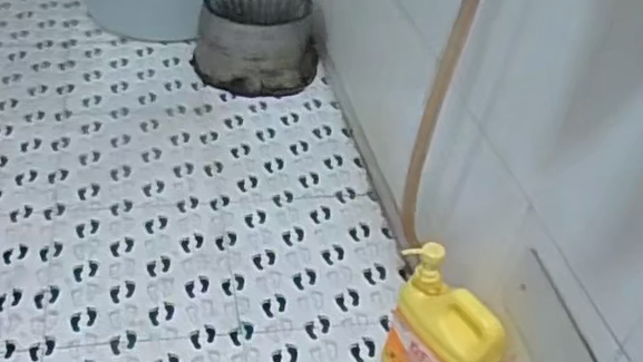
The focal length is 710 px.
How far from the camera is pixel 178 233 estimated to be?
1.246m

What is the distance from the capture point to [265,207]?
4.319ft

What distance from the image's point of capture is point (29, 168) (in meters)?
1.323

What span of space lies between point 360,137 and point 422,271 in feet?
1.866

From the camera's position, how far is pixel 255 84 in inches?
61.21

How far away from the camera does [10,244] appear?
1169mm

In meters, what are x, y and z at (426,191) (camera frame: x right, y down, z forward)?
(0.154, 0.015, 1.090)

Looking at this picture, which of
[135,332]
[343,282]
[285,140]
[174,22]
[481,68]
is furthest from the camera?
[174,22]

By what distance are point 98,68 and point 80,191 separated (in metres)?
0.431

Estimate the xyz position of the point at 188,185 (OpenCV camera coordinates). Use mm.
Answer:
(-256, 8, 1346)

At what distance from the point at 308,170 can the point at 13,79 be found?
707 mm

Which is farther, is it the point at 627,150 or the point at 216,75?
the point at 216,75

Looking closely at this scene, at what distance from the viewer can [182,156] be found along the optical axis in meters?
1.409

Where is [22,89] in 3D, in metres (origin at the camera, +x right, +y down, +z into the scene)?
(-0.664, -0.204, 1.513)

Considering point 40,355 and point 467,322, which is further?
point 40,355

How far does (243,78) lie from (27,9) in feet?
2.189

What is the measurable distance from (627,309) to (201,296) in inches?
25.71

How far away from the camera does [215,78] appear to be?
61.26 inches

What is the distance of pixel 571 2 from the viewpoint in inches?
29.75

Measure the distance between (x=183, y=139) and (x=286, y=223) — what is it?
1.038ft

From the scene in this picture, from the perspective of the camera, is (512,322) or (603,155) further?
(512,322)

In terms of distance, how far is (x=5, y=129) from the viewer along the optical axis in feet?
4.599

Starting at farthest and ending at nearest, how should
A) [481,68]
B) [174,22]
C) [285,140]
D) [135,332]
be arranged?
1. [174,22]
2. [285,140]
3. [135,332]
4. [481,68]
